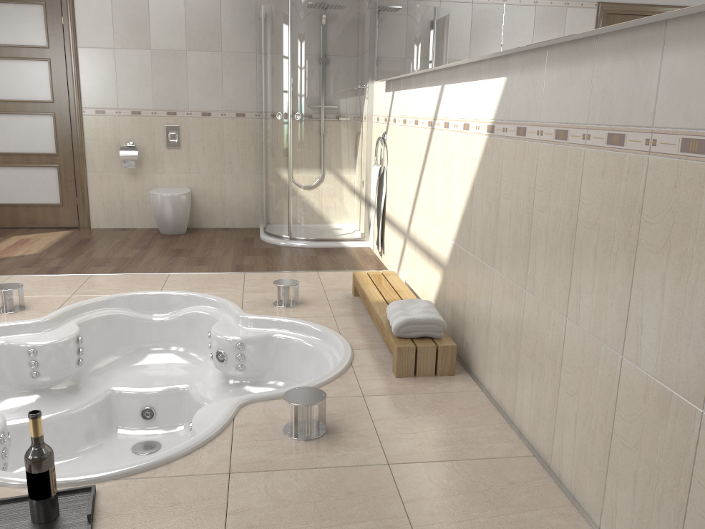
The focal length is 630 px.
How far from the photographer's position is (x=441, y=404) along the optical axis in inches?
96.6

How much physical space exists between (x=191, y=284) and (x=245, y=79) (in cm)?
243

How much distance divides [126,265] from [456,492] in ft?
10.7

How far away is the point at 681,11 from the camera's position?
1275 millimetres

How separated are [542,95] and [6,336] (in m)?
2.75

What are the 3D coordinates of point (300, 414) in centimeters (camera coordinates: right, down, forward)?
(-18, 51, 216)

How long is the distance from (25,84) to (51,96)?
23 cm

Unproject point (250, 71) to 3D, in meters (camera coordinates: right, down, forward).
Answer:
(-0.91, -1.72, 5.66)

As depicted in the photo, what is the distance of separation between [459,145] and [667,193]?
1.54 meters

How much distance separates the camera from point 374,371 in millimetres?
2749

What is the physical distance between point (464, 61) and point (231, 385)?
2016mm

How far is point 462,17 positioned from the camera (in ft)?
8.47

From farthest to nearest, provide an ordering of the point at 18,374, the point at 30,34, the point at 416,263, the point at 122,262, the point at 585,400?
the point at 30,34, the point at 122,262, the point at 416,263, the point at 18,374, the point at 585,400

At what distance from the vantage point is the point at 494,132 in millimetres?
2470

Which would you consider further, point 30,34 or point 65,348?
point 30,34

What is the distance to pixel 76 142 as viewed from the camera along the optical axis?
5.58 meters

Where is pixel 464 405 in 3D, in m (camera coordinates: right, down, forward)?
(0.43, 0.54, 2.45)

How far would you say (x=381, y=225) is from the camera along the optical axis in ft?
15.6

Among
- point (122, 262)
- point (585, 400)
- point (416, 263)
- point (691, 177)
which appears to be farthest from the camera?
point (122, 262)

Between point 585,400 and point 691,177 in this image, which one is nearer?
point 691,177

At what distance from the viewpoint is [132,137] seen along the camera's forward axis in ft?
18.5

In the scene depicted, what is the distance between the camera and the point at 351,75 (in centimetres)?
495

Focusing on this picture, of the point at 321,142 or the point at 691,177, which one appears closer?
the point at 691,177
